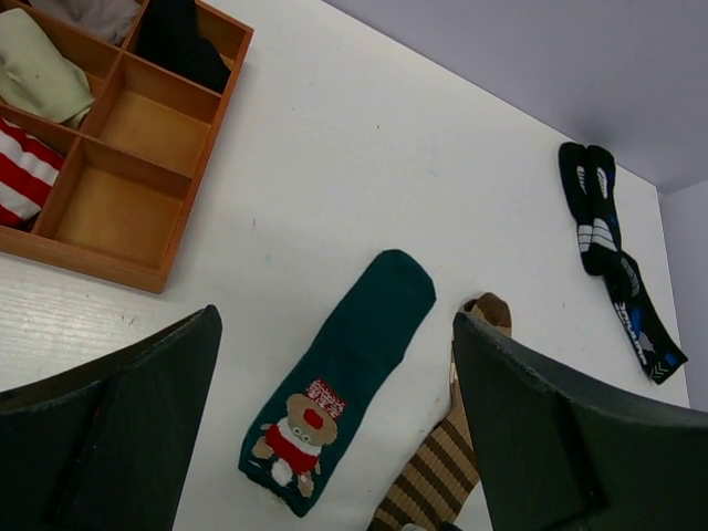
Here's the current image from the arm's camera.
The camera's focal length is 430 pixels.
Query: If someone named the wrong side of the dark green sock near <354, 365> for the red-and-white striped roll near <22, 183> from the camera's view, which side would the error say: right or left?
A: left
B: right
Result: B: right
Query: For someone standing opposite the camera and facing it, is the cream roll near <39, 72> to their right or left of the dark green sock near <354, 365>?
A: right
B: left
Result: A: right
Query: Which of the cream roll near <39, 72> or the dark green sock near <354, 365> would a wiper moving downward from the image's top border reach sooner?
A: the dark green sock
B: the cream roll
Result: B: the cream roll
